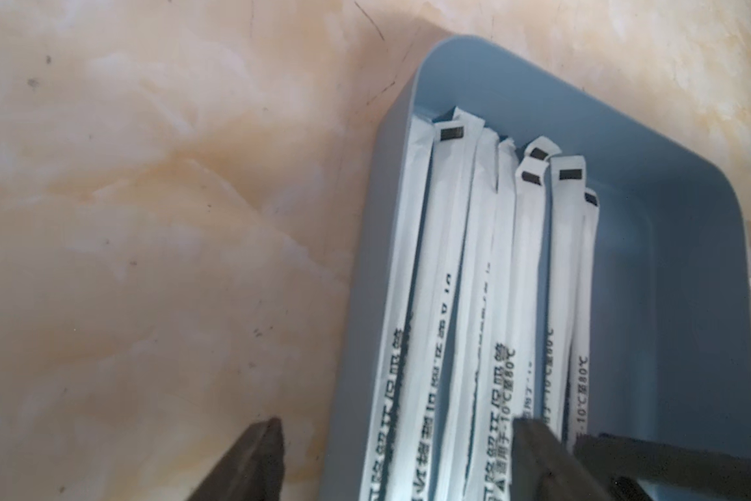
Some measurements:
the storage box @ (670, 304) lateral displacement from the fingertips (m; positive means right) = +0.141
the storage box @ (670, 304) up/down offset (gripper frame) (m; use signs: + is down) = +0.058
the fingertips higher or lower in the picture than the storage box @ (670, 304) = lower
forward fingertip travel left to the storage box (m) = 0.112
